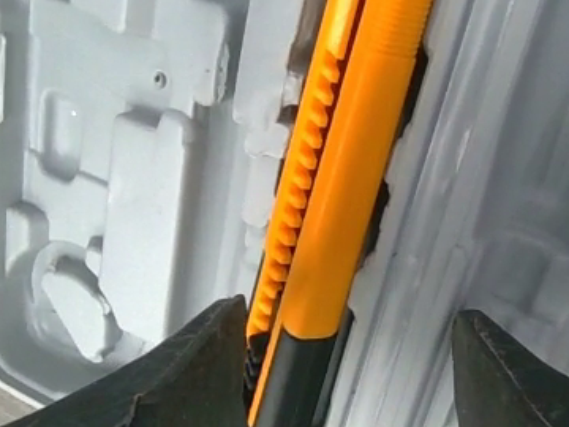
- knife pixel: (x=351, y=98)
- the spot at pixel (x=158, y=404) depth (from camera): 9.1 centimeters
